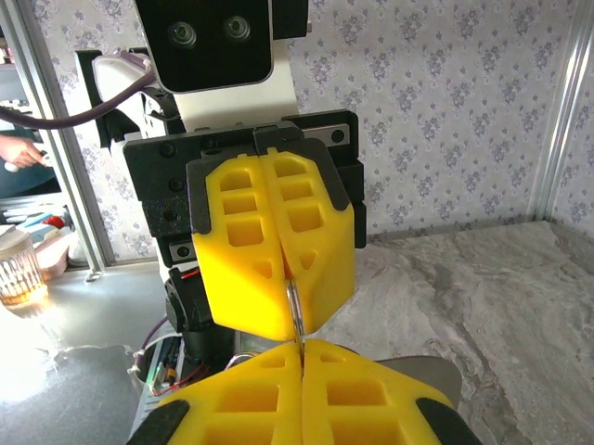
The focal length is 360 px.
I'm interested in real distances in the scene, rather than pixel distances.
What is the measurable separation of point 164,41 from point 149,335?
524 mm

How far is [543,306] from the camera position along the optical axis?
571mm

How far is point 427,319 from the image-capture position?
1.842ft

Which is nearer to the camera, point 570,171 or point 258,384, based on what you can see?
point 258,384

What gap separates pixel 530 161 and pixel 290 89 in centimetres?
86.4

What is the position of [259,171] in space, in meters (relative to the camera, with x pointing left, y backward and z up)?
(0.014, -0.127, 0.018)

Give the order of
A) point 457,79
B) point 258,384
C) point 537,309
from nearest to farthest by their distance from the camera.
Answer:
1. point 258,384
2. point 537,309
3. point 457,79

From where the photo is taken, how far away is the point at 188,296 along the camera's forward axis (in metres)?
0.436

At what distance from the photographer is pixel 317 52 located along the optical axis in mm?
669

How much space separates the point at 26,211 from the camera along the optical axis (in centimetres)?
101.1

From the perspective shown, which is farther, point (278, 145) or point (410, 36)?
point (410, 36)

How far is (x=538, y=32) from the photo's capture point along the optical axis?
0.712 meters

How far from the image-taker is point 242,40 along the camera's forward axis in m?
0.128

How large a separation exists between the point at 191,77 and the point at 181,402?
112 mm

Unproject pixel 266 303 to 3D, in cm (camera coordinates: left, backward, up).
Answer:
(0.8, -9.7, -2.1)

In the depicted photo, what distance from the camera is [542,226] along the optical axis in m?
0.809

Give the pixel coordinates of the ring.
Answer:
(294, 311)

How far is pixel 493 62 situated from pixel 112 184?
2.632 feet
